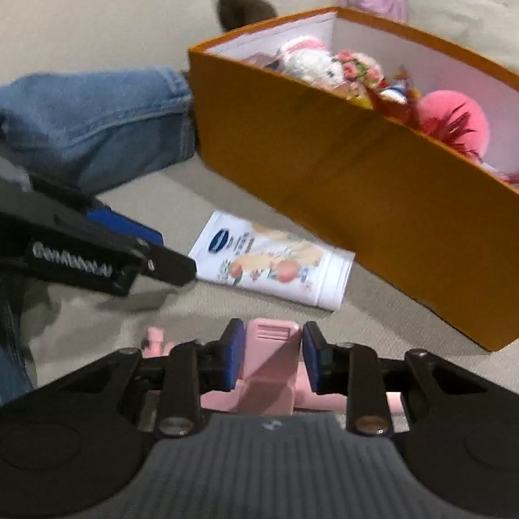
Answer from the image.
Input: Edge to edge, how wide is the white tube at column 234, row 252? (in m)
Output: It's about 0.045 m across.
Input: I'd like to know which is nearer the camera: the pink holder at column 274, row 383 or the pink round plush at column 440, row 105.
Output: Going with the pink holder.
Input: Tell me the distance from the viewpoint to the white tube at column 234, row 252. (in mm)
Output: Around 229 mm.
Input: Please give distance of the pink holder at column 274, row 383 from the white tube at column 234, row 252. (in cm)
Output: Roughly 11.0 cm.
